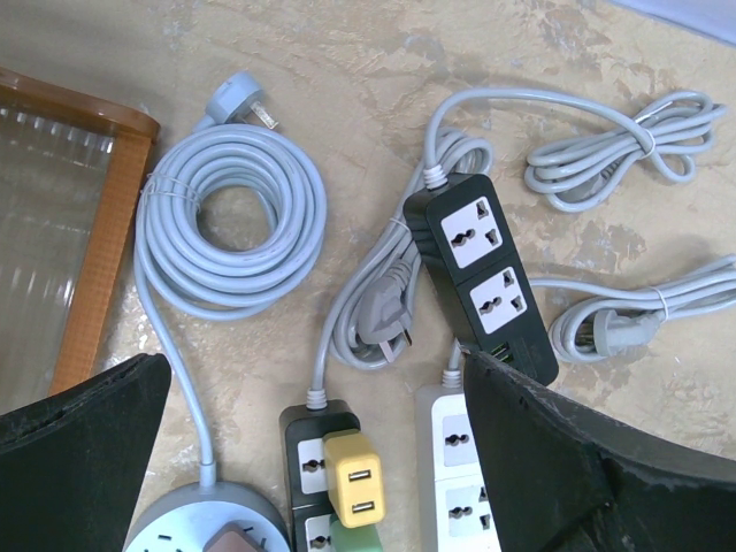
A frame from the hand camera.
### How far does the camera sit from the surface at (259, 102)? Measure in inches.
The depth is 12.3 inches.

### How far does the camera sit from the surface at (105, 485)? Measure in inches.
The depth is 4.1 inches.

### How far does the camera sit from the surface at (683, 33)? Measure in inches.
The depth is 16.6 inches.

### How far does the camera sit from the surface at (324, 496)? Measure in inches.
The depth is 12.1 inches.

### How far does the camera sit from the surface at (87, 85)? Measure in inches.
The depth is 11.8 inches.

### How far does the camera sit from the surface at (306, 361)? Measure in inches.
The depth is 13.2 inches.

